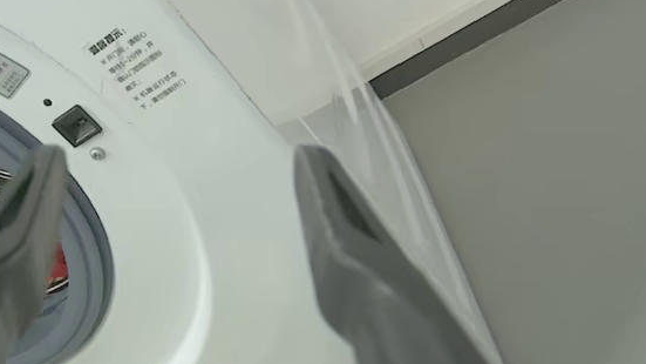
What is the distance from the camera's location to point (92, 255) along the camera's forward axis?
1.271 ft

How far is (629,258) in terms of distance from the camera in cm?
65.8

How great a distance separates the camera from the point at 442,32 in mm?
960

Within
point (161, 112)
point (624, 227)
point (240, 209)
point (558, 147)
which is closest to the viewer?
point (161, 112)

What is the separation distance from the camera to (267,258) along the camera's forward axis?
0.382 metres

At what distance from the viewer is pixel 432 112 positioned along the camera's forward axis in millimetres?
955

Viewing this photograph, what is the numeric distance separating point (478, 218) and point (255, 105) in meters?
0.528

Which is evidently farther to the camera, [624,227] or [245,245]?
[624,227]

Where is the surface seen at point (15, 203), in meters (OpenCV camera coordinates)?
(-0.051, 0.004, 0.089)

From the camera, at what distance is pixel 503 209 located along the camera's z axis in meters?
0.773

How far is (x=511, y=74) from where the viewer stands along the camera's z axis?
91.5 cm

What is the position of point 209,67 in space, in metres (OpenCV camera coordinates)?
(-0.057, -0.058, 0.289)

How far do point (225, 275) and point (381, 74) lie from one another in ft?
2.216

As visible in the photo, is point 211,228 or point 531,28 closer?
point 211,228

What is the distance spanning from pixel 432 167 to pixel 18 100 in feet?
2.157

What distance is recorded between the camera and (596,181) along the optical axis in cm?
73.3

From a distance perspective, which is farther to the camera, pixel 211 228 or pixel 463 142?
pixel 463 142

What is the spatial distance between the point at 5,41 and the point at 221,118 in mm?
126

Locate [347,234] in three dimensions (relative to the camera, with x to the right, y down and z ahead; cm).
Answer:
(0.3, 0.8, 9.3)

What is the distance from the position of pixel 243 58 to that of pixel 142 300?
208mm

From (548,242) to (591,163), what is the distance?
0.111 metres

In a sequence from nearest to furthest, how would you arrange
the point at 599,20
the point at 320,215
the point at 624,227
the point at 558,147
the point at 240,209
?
the point at 320,215, the point at 240,209, the point at 624,227, the point at 558,147, the point at 599,20

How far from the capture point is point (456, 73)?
980 millimetres
